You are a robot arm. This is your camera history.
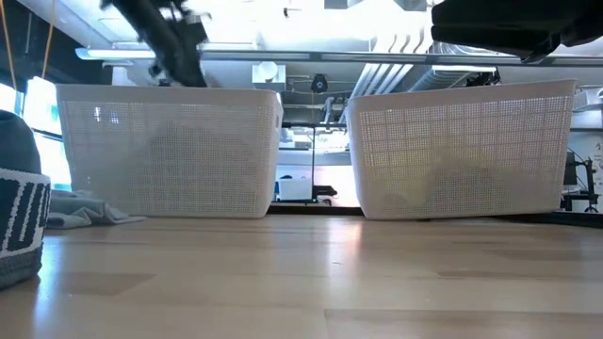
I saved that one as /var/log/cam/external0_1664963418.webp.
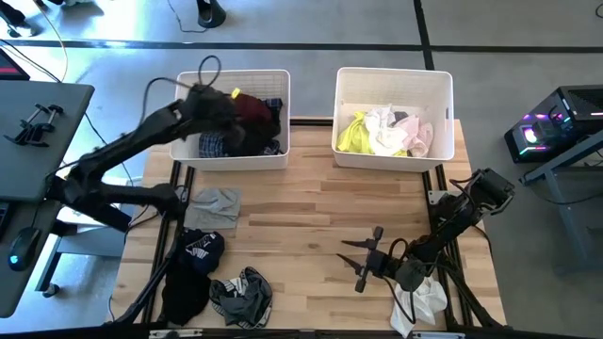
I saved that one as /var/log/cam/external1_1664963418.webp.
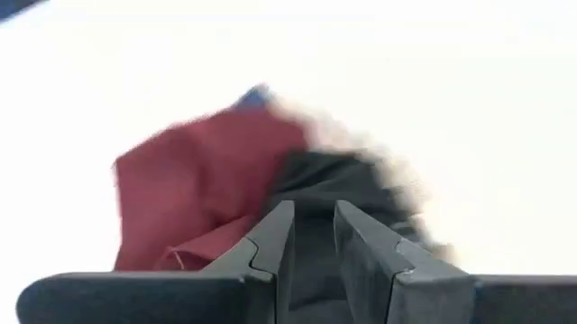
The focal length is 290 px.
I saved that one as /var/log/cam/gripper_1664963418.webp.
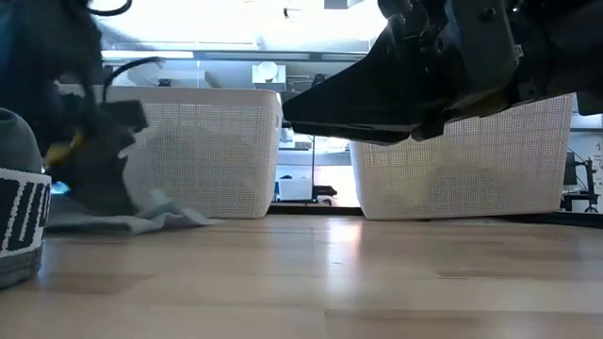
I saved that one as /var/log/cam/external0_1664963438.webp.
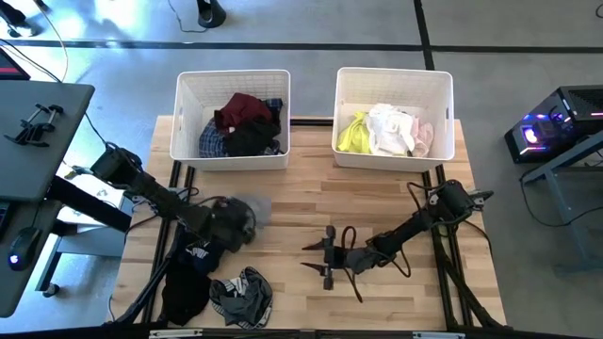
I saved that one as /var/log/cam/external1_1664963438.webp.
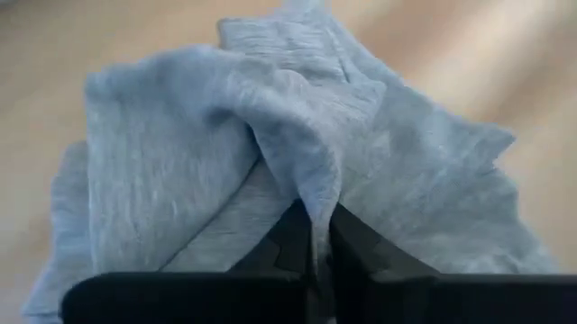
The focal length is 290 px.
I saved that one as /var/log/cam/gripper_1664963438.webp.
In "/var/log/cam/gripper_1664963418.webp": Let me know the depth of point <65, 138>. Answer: The camera is 44.7 centimetres from point <65, 138>.
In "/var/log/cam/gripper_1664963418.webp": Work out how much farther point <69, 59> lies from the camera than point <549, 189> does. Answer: The gap is 18.7 centimetres.
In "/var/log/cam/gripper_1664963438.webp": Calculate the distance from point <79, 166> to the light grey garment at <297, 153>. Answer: ~8.3 centimetres
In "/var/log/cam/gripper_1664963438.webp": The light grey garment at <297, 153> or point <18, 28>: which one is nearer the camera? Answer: The light grey garment at <297, 153>.
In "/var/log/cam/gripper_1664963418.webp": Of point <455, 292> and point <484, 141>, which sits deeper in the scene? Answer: It would be point <484, 141>.
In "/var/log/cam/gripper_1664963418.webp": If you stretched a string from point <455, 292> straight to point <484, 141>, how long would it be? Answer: That's roughly 42.1 centimetres.
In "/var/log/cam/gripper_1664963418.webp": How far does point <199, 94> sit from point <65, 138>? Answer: They're about 21.6 centimetres apart.
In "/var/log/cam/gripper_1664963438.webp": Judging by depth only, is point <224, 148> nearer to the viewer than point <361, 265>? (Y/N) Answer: N.
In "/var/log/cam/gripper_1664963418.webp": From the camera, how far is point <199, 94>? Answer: Approximately 46.8 centimetres.
